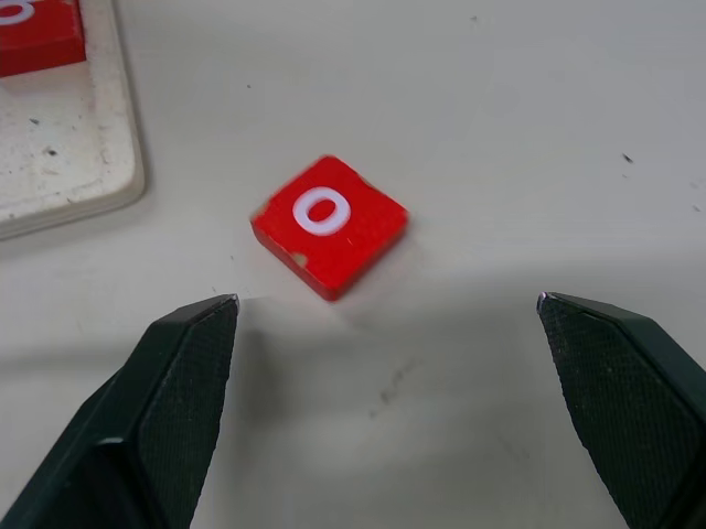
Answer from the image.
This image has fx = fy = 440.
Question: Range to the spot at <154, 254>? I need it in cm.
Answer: 11.6 cm

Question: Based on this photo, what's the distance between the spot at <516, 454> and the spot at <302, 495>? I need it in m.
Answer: 0.047 m

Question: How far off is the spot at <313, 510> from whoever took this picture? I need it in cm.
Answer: 8.9 cm

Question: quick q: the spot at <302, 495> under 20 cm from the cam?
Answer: yes

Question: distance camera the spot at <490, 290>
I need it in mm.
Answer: 113 mm

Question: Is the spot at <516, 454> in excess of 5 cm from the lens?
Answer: yes

